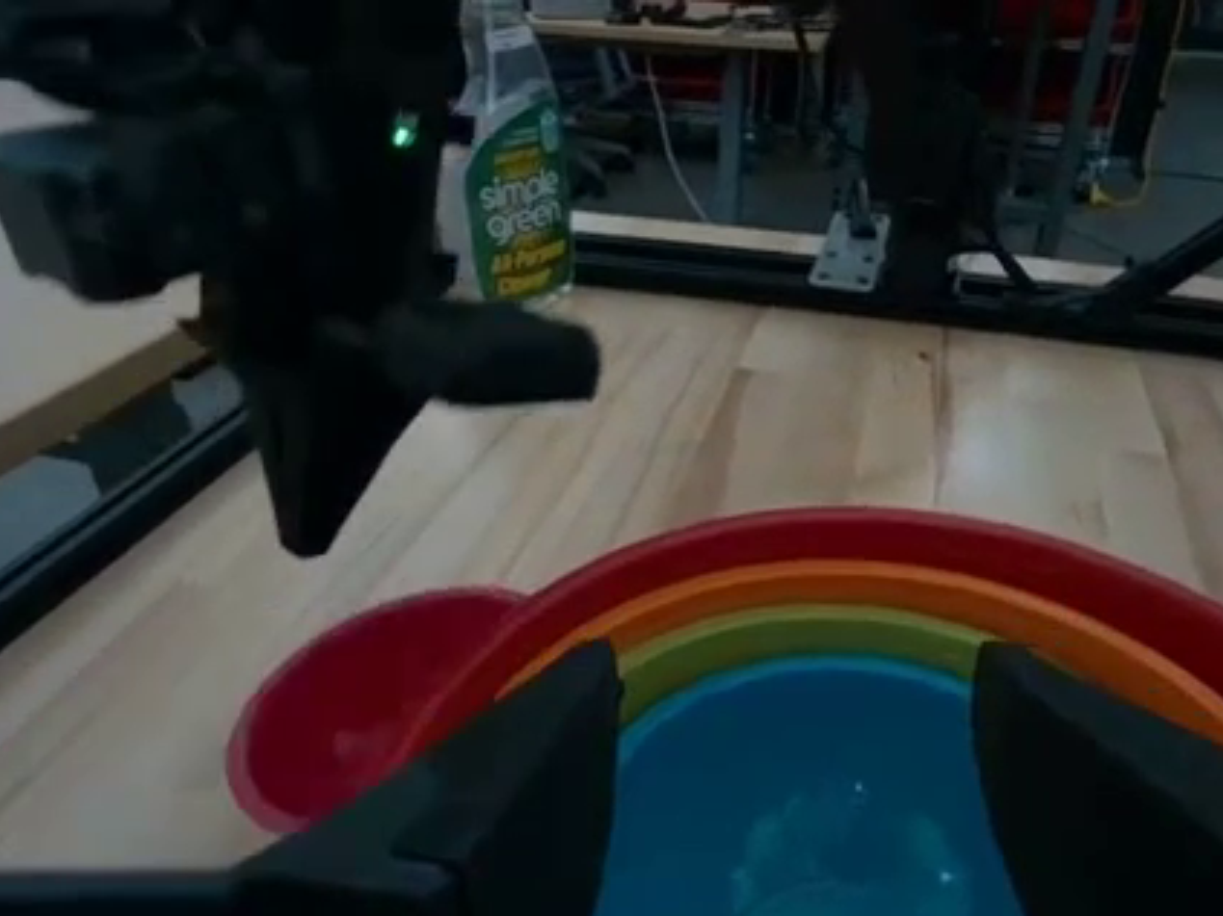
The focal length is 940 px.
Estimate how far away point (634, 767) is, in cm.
27.0
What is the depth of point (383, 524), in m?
0.485
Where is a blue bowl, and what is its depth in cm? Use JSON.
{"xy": [813, 839], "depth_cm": 29.0}
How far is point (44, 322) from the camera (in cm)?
57.6
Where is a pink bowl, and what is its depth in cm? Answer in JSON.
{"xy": [351, 723], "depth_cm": 34.7}
